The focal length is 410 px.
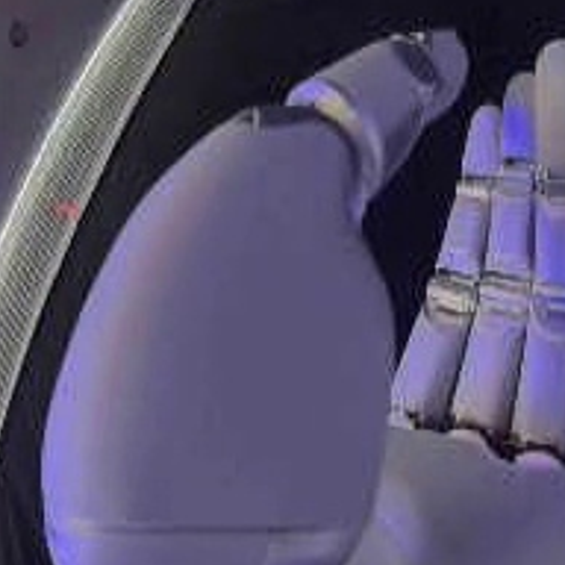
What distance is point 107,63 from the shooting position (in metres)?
1.484

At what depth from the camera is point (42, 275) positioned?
1.448 metres

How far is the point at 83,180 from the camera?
1.479 m

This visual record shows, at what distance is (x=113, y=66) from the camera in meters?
1.489

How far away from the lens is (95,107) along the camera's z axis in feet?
4.836

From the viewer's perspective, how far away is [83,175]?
4.848ft

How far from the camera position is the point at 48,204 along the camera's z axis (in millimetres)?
1436

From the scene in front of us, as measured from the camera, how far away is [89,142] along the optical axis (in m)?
1.477
